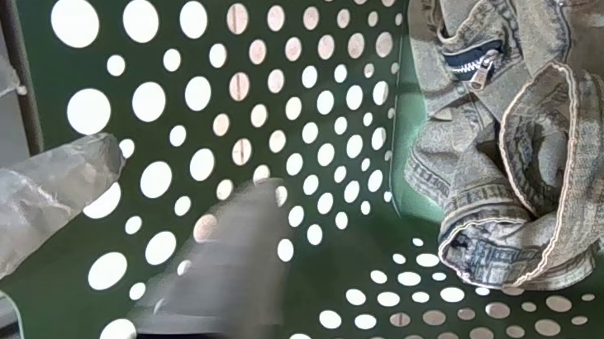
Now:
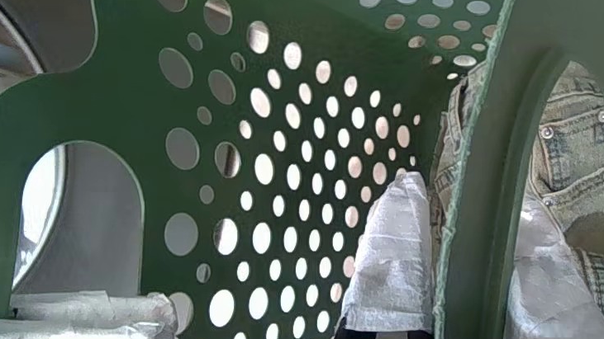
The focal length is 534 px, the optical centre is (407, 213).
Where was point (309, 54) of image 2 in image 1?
out of view
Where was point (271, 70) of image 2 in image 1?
out of view
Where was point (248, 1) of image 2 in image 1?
out of view
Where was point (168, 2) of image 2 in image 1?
out of view
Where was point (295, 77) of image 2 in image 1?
out of view
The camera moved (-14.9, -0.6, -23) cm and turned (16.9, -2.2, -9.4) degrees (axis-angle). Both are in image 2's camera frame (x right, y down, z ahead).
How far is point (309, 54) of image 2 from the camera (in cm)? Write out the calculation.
Match in image 1: out of view, so can't triangulate
Depth by eye ≈ 29.2 cm
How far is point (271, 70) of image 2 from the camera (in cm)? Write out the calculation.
Match in image 1: out of view, so can't triangulate
Depth by eye ≈ 26.9 cm
